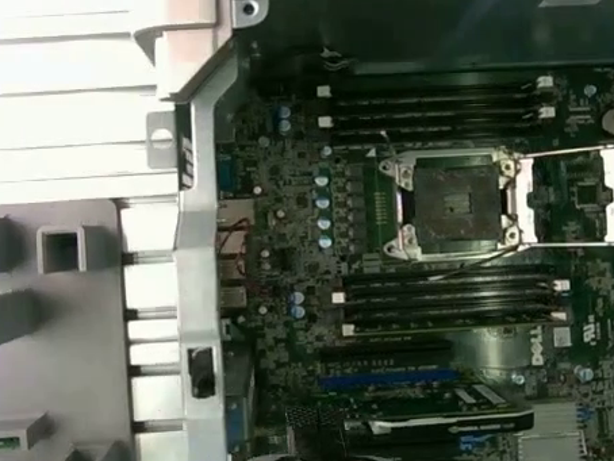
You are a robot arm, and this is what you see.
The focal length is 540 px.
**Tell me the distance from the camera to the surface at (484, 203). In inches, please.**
Approximately 14.5 inches

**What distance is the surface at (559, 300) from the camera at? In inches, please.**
Approximately 14.6 inches

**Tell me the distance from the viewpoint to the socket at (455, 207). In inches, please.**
Approximately 14.5 inches

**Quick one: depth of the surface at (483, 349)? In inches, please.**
Approximately 14.6 inches

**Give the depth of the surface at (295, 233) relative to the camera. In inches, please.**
Approximately 14.3 inches

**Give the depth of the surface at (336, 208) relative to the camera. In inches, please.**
Approximately 14.3 inches

